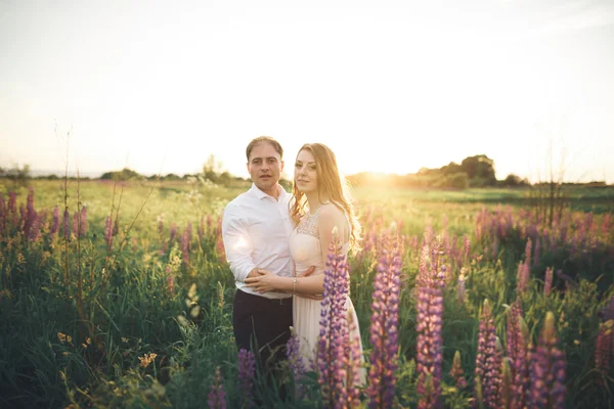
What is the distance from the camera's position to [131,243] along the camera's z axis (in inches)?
265

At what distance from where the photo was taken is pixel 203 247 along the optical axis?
6938mm

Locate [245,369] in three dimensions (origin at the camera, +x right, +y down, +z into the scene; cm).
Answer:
(-39, 103, 226)

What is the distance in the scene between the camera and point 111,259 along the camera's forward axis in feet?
18.5

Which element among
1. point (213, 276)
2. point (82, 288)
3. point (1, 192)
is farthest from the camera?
point (1, 192)

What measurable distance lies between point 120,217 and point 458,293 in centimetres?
1060

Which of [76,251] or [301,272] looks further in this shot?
[76,251]

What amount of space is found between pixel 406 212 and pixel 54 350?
41.9 ft

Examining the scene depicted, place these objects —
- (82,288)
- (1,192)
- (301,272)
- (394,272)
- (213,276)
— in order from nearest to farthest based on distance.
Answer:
(394,272) < (301,272) < (82,288) < (213,276) < (1,192)

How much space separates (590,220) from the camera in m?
7.56

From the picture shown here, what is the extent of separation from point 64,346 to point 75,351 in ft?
0.70

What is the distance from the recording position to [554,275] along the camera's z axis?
6.92m

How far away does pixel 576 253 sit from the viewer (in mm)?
6902

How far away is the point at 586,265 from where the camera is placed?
6.79m

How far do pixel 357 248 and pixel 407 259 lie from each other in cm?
247

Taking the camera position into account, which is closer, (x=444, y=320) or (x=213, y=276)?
(x=444, y=320)

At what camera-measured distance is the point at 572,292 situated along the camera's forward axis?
531cm

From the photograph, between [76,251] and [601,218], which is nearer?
[76,251]

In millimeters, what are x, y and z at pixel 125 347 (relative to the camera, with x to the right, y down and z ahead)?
(-2014, 1583, 4020)

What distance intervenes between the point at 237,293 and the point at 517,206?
2041 cm

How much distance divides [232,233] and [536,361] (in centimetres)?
268

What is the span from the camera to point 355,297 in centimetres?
506

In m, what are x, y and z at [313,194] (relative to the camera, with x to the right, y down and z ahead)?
(0.06, -0.09, 3.52)
